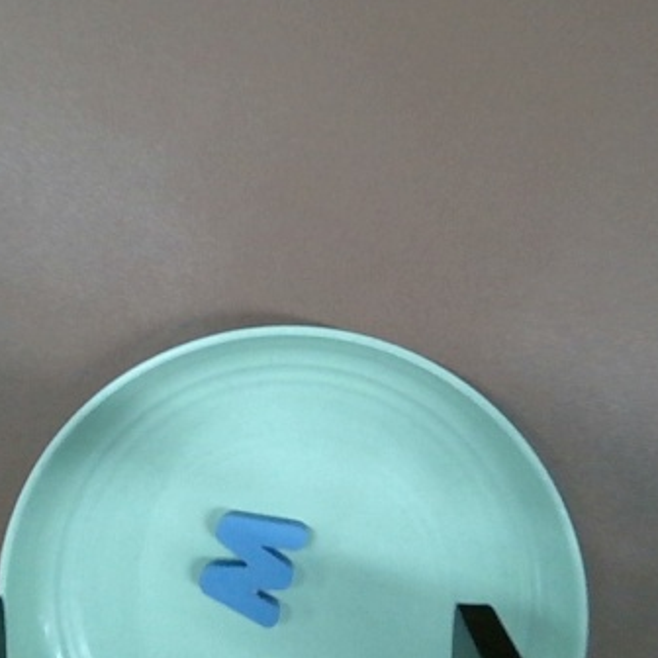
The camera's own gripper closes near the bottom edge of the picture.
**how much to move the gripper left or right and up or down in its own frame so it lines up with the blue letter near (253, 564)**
Right by 1 mm, down by 23 mm.

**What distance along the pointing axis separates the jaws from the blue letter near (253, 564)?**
Around 107 mm.

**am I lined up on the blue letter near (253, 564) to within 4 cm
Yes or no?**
Yes.

